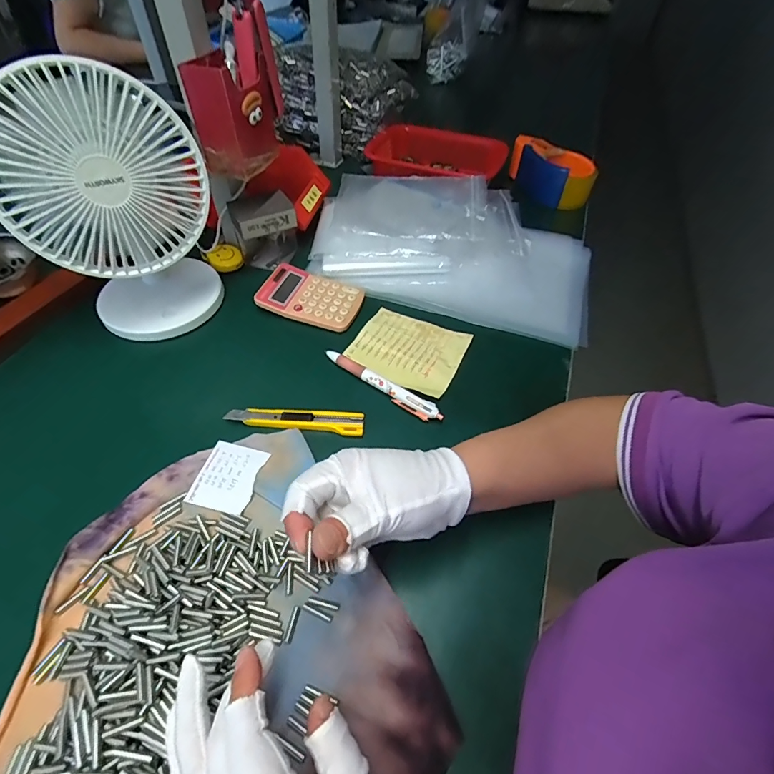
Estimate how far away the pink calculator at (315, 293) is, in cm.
49.6
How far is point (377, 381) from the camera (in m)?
0.416
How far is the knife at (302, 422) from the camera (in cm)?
39.3
